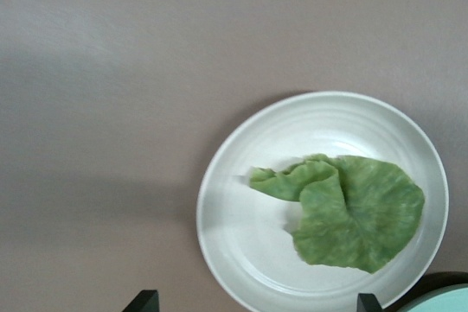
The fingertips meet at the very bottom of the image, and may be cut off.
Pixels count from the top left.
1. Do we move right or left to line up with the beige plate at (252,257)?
left
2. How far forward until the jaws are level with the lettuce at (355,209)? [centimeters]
11.1 cm
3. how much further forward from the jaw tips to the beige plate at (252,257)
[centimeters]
12.0 cm
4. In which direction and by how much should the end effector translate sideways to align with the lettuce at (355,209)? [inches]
right: 2.8 in
